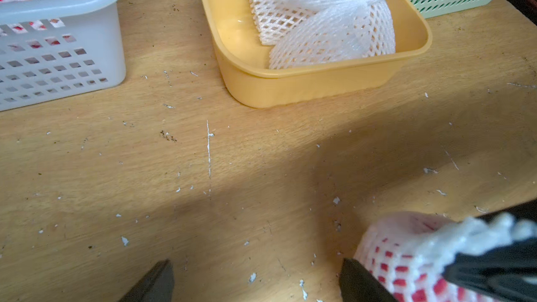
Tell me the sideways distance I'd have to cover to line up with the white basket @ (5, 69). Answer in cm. 18.3 cm left, more or less.
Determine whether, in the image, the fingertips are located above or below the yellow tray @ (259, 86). In the image, the fingertips are below the yellow tray @ (259, 86).
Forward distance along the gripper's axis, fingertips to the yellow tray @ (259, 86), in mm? Approximately 143 mm.
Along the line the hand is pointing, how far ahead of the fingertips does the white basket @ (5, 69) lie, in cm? Roughly 10.4 cm ahead of the tips.
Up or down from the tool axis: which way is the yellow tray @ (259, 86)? Shift up.
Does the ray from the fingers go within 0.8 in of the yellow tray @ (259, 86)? no
